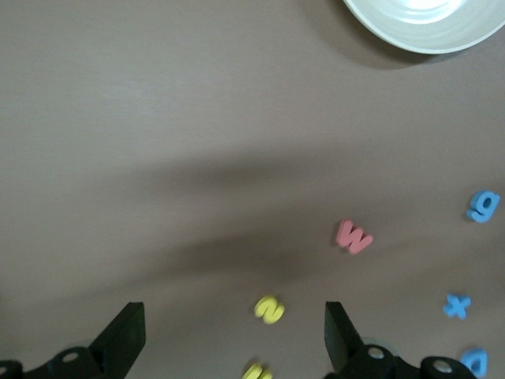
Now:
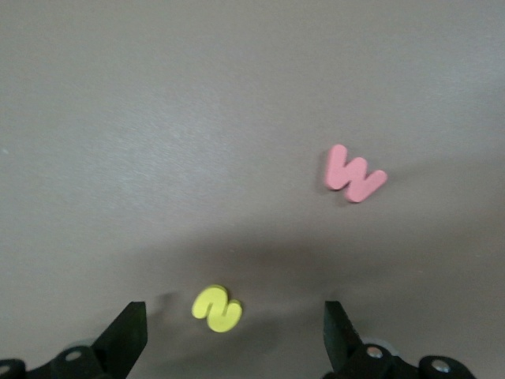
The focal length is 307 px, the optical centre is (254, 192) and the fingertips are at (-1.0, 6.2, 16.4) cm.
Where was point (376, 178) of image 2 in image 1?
[367, 239]
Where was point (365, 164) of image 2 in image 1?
[362, 231]
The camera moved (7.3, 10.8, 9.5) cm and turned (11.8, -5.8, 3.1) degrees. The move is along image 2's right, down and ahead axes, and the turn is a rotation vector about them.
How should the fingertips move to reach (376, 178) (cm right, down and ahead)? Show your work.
In image 1: (367, 239)
Lens distortion: small
With the camera's turn undone = (367, 239) rotated by (-11.8, 5.8, -3.1) degrees = (416, 303)
Shift in y = 303 − 178 = 125 px
Pixels from centre = 303 − 192 = 111 px
Depth = (focal length × move down − pixels from centre × move ahead) / shift = (307 × 10.8 − 111 × 9.5) / 125 = (3315.6 − 1054.5) / 125 = 2261.1 / 125 = 18.1 cm
Right of the camera = (x − centre x) × depth / focal length = (376 − 254) × 18.1 / 307 = 7.2 cm
Down from the camera = (y − centre y) × depth / focal length = (178 − 192) × 18.1 / 307 = -0.8 cm
From the fingertips = (right, down, depth) − fingertips = (7.2, -0.8, 18.1) − (-1.0, 6.2, 16.4) = (8.2, -7.0, 1.7) cm
Between the fingers? no
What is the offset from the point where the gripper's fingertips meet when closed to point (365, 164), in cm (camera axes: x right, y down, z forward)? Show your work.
In image 1: (362, 231)
Lens distortion: small
With the camera's turn undone = (362, 231) rotated by (-11.8, 5.8, -3.1) degrees = (409, 294)
Shift in y = 294 − 164 = 130 px
Pixels from centre = 294 − 192 = 102 px
Depth = (focal length × move down − pixels from centre × move ahead) / shift = (307 × 10.8 − 102 × 9.5) / 130 = (3315.6 − 969) / 130 = 2346.6 / 130 = 18.1 cm
Right of the camera = (x − centre x) × depth / focal length = (365 − 254) × 18.1 / 307 = 6.5 cm
Down from the camera = (y − centre y) × depth / focal length = (164 − 192) × 18.1 / 307 = -1.7 cm
From the fingertips = (right, down, depth) − fingertips = (6.5, -1.7, 18.1) − (-1.0, 6.2, 16.4) = (7.5, -7.9, 1.7) cm
Between the fingers? no
